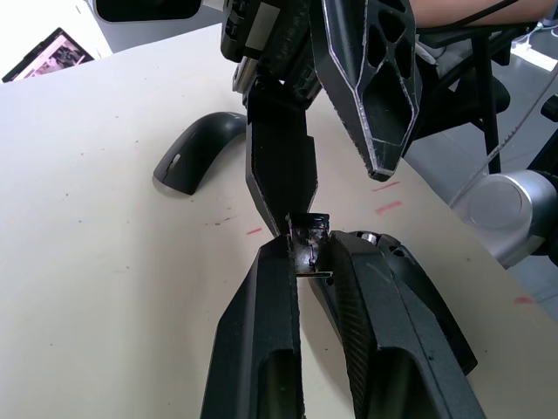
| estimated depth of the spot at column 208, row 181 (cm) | 31.4 |
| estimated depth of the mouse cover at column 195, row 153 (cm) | 30.4 |
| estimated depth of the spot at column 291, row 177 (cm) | 13.8 |
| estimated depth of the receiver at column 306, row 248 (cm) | 10.4 |
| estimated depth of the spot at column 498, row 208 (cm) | 37.8 |
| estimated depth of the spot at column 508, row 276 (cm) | 20.3 |
